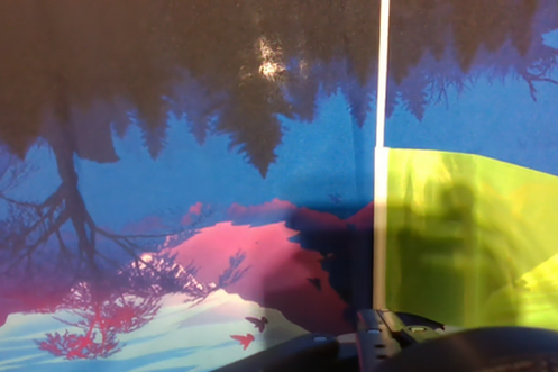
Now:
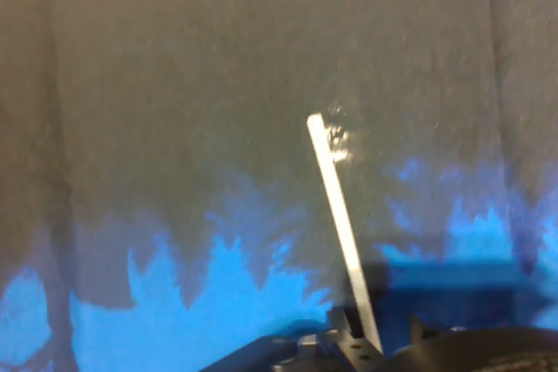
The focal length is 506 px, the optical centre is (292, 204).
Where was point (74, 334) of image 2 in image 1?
[78, 180]
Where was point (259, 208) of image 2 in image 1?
[197, 92]
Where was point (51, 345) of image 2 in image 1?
[62, 189]
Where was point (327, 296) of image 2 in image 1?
[244, 147]
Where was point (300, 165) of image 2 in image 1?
[222, 63]
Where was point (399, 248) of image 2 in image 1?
[286, 115]
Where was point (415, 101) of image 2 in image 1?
[293, 19]
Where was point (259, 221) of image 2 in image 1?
[198, 101]
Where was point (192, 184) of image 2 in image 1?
[151, 77]
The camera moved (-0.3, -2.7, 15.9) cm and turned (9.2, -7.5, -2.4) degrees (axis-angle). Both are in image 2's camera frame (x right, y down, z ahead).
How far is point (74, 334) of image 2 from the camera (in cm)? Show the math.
Match in image 1: (78, 180)
Lens distortion: small
Corrected for the turn = (78, 180) rotated by (-9.2, 7.5, 2.4) degrees = (151, 254)
Disparity in y = 254 - 334 = -80 px
Pixels from centre = 254 - 204 = 50 px
Depth = (focal length * move down - pixels from centre * move ahead) / disparity = (506 * (-2.7) - 50 * 15.9) / (-80) = (-1366.2 - 795) / (-80) = -2161.2 / (-80) = 27.0 cm
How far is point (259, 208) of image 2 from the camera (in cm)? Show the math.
Match in image 1: (197, 92)
Lens distortion: small
Corrected for the turn = (197, 92) rotated by (-9.2, 7.5, 2.4) degrees = (269, 174)
Disparity in y = 174 - 208 = -34 px
Pixels from centre = 174 - 204 = -30 px
Depth = (focal length * move down - pixels from centre * move ahead) / disparity = (506 * (-2.7) - (-30) * 15.9) / (-34) = (-1366.2 - (-477)) / (-34) = -889.2 / (-34) = 26.2 cm
